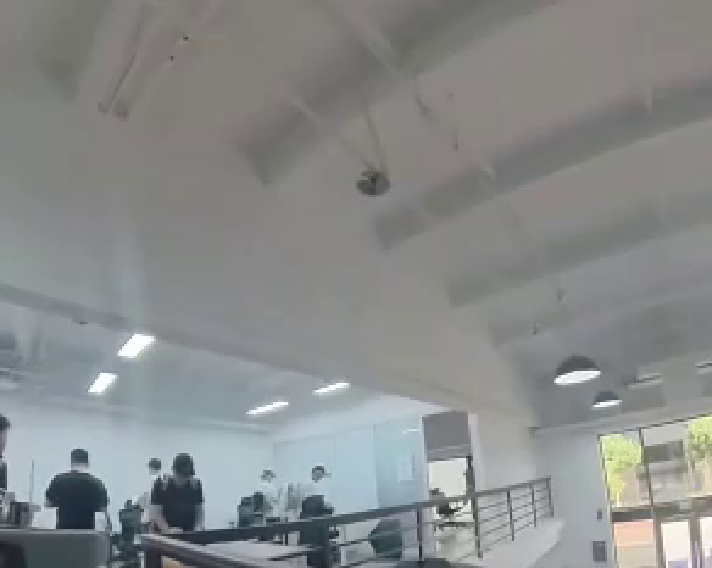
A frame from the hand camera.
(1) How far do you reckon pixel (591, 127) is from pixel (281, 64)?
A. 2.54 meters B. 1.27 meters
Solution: A
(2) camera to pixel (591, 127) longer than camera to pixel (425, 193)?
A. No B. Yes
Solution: A
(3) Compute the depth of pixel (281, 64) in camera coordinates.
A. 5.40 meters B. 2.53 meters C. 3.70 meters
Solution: B
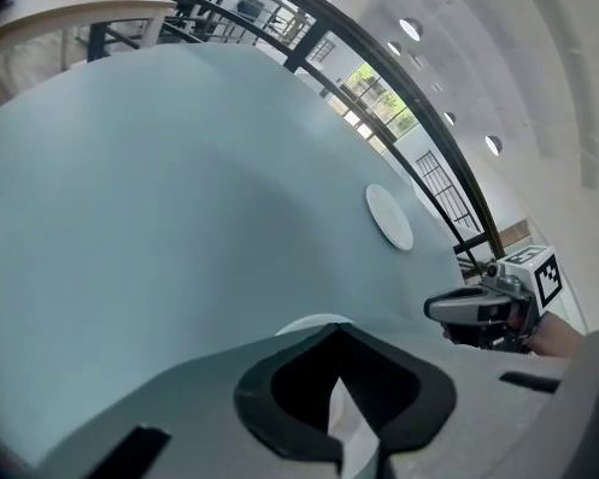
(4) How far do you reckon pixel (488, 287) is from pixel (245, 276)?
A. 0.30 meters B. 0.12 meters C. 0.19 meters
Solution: A
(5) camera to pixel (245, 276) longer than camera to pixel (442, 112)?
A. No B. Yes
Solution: A
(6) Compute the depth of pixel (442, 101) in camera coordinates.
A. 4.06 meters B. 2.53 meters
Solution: A
